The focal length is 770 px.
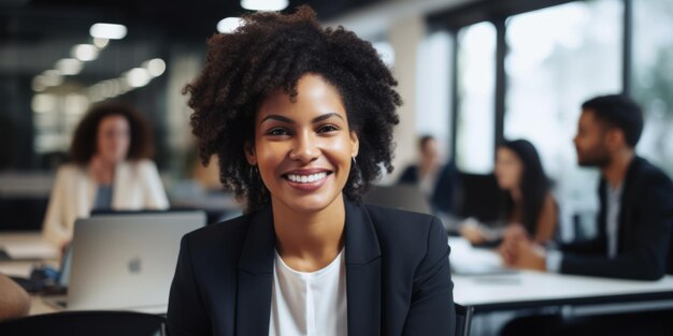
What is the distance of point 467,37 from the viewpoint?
871 centimetres

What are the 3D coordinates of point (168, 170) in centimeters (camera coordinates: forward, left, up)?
(977, 214, -3)

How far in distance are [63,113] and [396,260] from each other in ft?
26.5

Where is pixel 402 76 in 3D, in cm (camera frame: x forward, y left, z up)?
(956, -83, 114)

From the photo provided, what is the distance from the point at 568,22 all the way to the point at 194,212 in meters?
5.05

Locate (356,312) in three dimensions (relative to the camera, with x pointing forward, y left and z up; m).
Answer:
(1.62, -0.04, -0.31)

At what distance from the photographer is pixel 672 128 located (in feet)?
18.3

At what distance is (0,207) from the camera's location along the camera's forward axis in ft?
28.3

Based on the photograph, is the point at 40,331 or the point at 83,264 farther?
the point at 83,264

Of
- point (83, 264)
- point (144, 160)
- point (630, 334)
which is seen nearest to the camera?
point (83, 264)

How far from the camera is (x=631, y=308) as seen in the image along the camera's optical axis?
3.56m

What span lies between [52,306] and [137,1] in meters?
6.08

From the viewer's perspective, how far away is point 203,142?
5.76ft

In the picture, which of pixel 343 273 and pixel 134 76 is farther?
pixel 134 76

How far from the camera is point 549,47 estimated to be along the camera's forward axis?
7.22m

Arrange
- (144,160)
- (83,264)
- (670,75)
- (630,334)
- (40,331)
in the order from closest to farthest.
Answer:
(40,331) → (83,264) → (630,334) → (144,160) → (670,75)

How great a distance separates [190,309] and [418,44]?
7985 mm

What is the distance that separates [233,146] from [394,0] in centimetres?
688

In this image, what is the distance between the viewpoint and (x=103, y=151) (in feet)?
13.7

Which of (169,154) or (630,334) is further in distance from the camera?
(169,154)

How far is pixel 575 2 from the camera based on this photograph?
6648 millimetres

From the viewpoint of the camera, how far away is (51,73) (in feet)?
29.1

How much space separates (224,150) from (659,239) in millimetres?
1993
